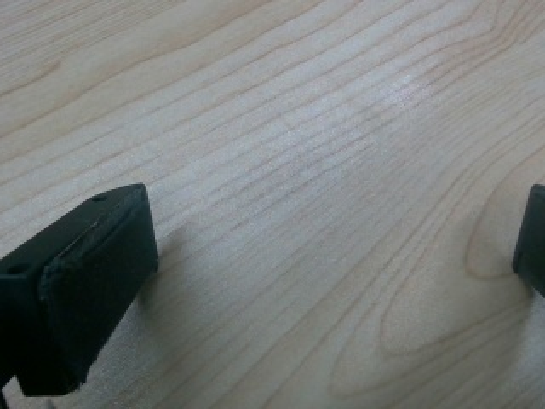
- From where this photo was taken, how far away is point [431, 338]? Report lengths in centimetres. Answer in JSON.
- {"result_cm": 11.1}
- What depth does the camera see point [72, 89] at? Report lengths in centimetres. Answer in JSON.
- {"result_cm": 14.4}
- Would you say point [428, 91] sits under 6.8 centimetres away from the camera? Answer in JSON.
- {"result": false}
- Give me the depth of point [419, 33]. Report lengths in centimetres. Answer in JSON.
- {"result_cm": 14.6}
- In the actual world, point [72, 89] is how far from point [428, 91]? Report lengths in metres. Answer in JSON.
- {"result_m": 0.134}
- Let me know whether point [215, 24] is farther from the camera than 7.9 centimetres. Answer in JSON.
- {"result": true}
